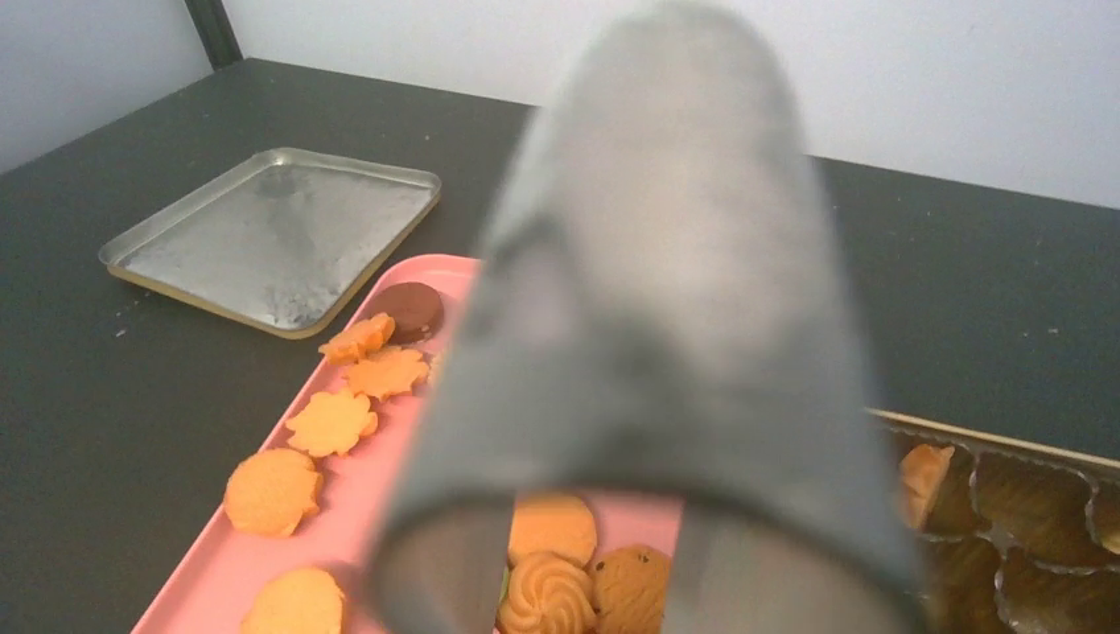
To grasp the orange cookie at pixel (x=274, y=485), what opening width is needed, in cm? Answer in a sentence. Edge to edge, the orange cookie at pixel (x=274, y=485) spans 4.1 cm.
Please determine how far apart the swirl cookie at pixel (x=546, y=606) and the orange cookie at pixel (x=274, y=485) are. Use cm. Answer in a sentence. distance from the swirl cookie at pixel (x=546, y=606) to the orange cookie at pixel (x=274, y=485) is roughly 13.7 cm
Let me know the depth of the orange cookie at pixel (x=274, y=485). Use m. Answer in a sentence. The depth of the orange cookie at pixel (x=274, y=485) is 0.263 m.
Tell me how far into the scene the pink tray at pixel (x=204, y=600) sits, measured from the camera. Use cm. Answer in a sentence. The estimated depth of the pink tray at pixel (x=204, y=600) from the camera is 24.1 cm.
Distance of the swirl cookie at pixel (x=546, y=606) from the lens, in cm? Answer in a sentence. Looking through the camera, the swirl cookie at pixel (x=546, y=606) is about 22.6 cm away.
